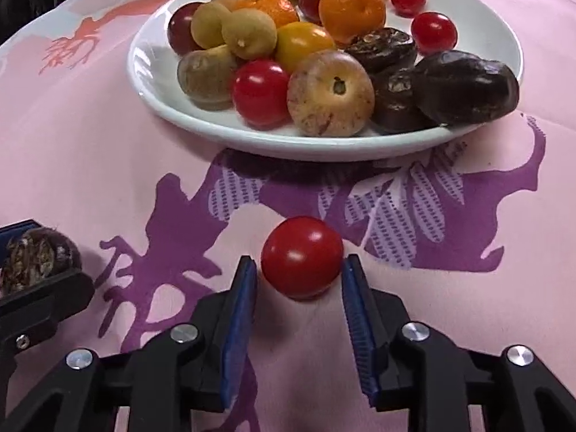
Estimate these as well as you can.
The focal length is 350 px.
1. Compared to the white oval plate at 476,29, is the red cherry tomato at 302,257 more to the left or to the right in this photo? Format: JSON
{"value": "left"}
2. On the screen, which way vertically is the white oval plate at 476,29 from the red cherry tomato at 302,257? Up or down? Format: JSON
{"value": "up"}
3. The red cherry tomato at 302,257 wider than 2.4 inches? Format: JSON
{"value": false}
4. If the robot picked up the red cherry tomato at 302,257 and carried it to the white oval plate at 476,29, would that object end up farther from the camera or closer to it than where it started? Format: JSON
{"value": "farther"}
